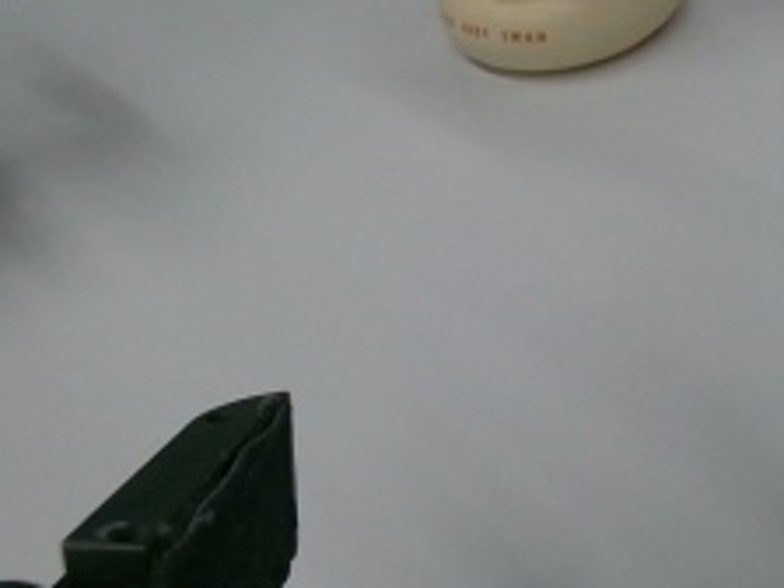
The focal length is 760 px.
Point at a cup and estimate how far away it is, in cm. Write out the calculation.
Pixel: (561, 15)
Opposite edges: (442, 17), (670, 17)
Span in pixels = 670 - 442 = 228 px
True span: about 8.8 cm
Depth = focal length * true span / span in pixels = 760 * 8.8 / 228 = 29.3 cm
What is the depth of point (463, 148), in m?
0.283
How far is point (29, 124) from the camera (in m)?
0.373
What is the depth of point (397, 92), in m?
0.318
